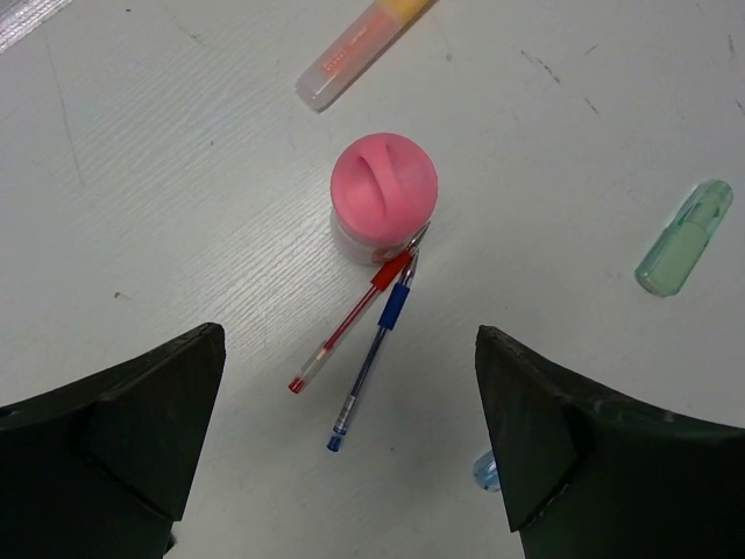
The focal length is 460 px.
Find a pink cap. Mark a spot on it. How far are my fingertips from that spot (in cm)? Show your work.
Where the fingertips would meet: pixel (347, 335), depth ≈ 14.9 cm
Pink cap: pixel (384, 177), depth ≈ 16.5 cm
Forward = object depth - fingertip depth = 16.5 - 14.9 = 1.6 cm
Right of the fingertips ≈ 1.3 cm
Down from the fingertips ≈ -5.5 cm
Distance = √(forward² + right² + down²) = √(1.6² + 1.3² + (-5.5)²) = 5.9 cm
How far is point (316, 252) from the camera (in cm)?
29.5
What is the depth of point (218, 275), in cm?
29.2
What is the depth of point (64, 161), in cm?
28.9
